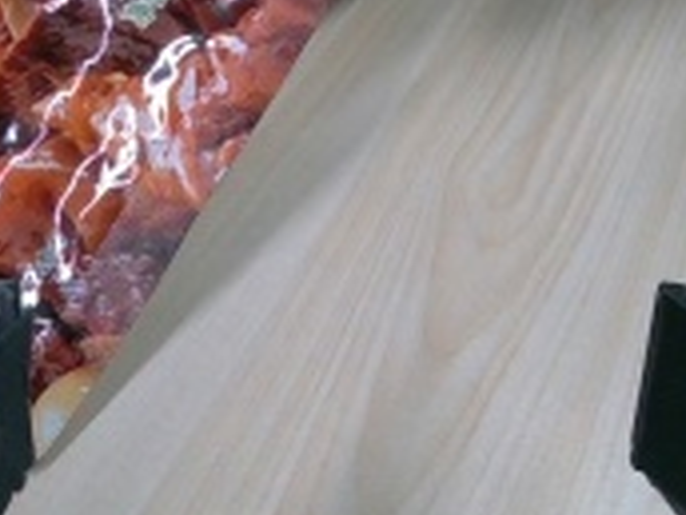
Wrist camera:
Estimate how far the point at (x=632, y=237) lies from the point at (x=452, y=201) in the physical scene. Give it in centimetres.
5
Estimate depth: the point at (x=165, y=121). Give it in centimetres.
19
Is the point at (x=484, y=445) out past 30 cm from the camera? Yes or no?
No
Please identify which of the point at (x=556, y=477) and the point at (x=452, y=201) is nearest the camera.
point at (x=556, y=477)
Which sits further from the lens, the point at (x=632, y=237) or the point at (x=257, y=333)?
point at (x=632, y=237)
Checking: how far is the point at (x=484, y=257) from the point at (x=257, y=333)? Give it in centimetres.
6
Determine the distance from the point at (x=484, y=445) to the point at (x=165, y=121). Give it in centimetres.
10
